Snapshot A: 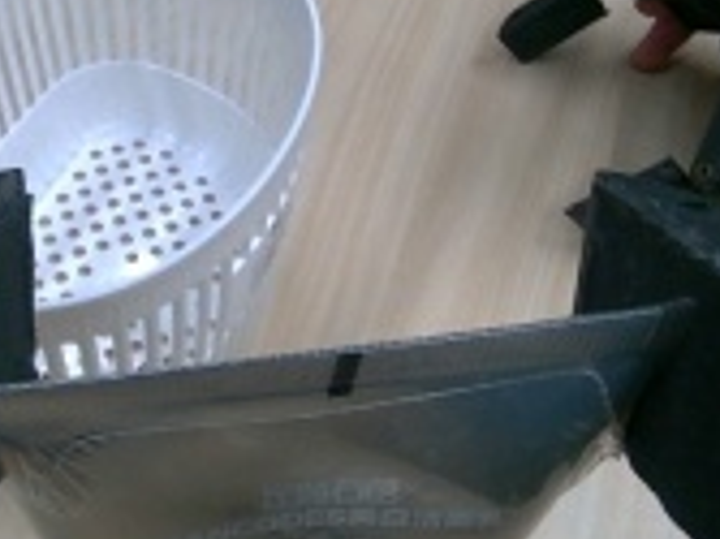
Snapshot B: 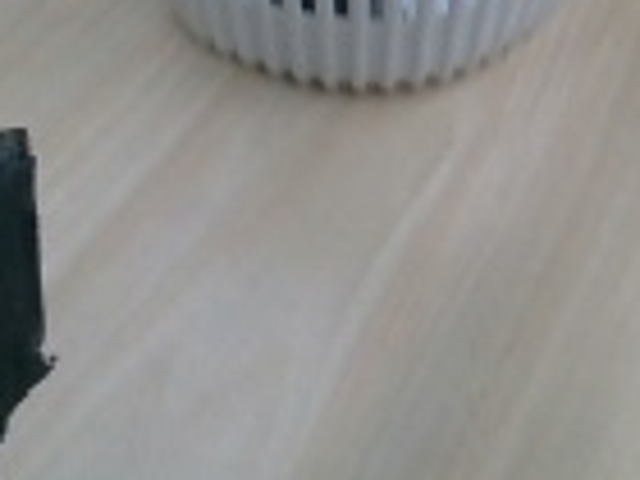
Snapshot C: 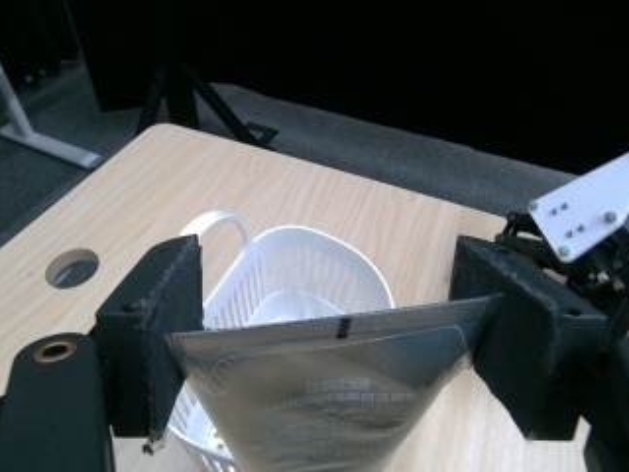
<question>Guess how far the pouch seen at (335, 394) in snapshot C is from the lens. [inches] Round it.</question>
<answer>3</answer>
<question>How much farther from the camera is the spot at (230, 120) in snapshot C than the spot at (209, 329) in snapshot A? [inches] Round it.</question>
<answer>51</answer>
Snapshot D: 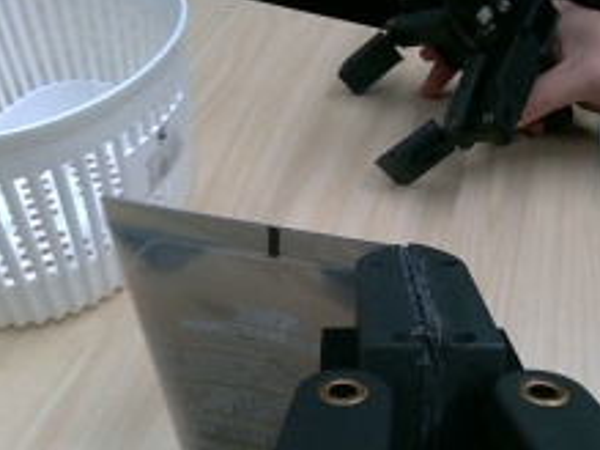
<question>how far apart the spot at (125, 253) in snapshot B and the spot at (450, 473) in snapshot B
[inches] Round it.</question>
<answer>3</answer>
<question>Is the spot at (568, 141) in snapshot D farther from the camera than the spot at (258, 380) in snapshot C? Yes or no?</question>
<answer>yes</answer>
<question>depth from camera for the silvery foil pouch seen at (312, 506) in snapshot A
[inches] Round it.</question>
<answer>3</answer>
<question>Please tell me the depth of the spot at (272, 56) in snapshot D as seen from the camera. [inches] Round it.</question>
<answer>17</answer>
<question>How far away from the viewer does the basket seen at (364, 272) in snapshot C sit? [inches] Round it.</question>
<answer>12</answer>
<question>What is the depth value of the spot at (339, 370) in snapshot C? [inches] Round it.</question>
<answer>3</answer>
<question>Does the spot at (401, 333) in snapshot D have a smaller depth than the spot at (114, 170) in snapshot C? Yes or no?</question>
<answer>yes</answer>
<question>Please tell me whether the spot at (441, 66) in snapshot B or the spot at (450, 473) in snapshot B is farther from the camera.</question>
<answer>spot at (441, 66) in snapshot B</answer>
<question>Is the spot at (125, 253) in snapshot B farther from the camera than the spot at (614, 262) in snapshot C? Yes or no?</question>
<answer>no</answer>
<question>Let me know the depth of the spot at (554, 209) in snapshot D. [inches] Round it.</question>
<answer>13</answer>
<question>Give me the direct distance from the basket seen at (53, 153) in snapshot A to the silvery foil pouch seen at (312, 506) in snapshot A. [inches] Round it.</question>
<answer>11</answer>
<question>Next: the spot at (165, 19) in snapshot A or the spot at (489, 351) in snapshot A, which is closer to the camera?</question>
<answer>spot at (489, 351) in snapshot A</answer>
